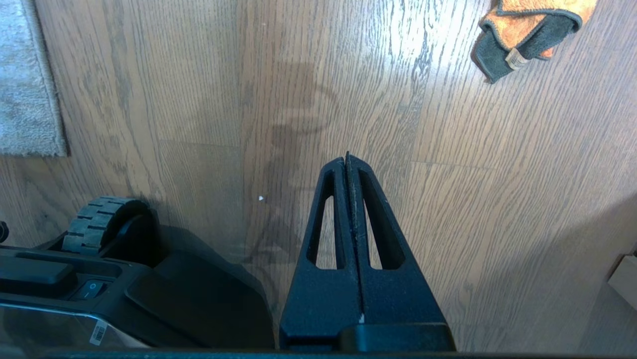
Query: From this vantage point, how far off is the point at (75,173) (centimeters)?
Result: 51.2 centimeters
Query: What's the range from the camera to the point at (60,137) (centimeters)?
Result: 47.6 centimeters
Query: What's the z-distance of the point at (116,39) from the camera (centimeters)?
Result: 41.9 centimeters
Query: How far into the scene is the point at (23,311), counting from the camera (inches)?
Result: 11.7 inches
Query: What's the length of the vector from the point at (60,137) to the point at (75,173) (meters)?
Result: 0.064 meters
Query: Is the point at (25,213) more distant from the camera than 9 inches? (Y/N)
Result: Y
